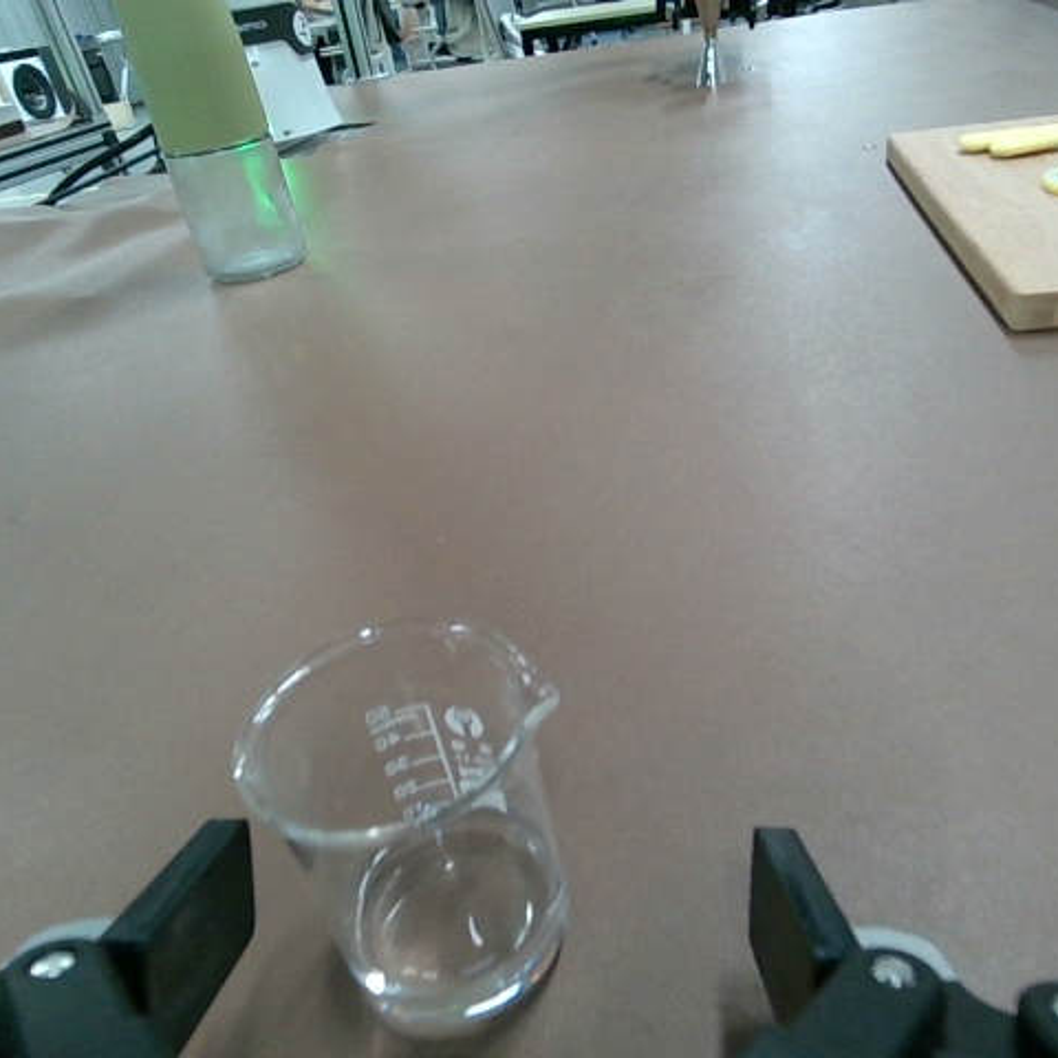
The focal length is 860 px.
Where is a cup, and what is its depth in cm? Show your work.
Pixel: (386, 759)
Endpoints: (337, 643), (543, 976)
Span in the image = sqrt((543 - 337)**2 + (976 - 643)**2) = 392 px
Real span ~ 7.8 cm
Distance = focal length * real span / span in the image = 860 * 7.8 / 392 = 17.1 cm
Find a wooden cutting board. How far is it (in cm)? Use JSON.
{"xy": [1056, 263], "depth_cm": 36.4}
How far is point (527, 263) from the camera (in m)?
0.523
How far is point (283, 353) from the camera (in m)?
0.454
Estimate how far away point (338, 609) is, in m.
0.259
